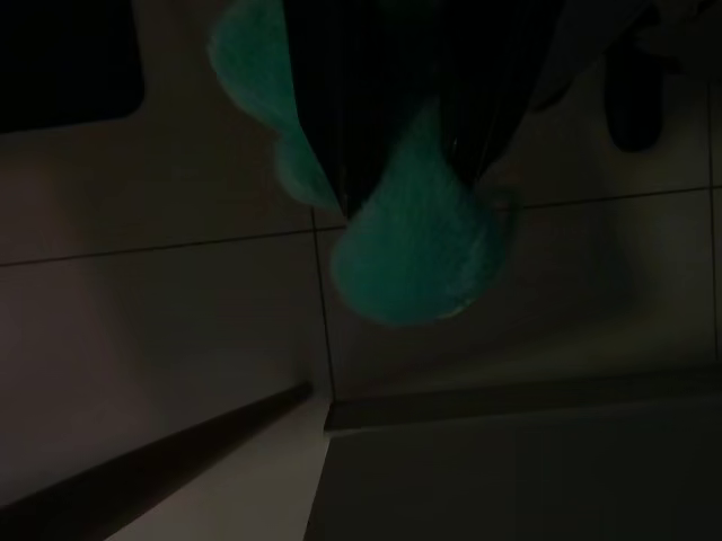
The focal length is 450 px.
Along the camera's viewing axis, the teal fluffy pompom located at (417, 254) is 82 millimeters out.
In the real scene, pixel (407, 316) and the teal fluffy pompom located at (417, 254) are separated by 14 millimeters, point to point.
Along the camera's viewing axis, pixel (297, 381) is 691 millimeters out.
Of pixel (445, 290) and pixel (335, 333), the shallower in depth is pixel (445, 290).
